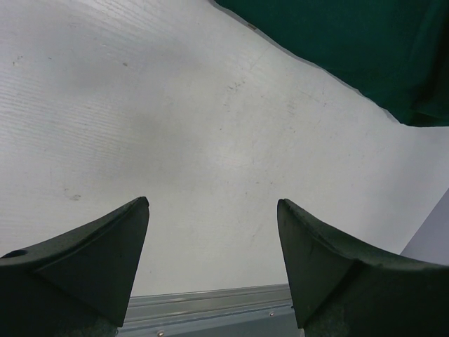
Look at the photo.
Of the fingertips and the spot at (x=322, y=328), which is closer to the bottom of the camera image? the spot at (x=322, y=328)
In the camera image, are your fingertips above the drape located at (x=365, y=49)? no
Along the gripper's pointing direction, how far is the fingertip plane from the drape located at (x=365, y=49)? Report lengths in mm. 195 mm
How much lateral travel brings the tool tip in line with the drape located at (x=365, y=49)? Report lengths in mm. 148 mm right
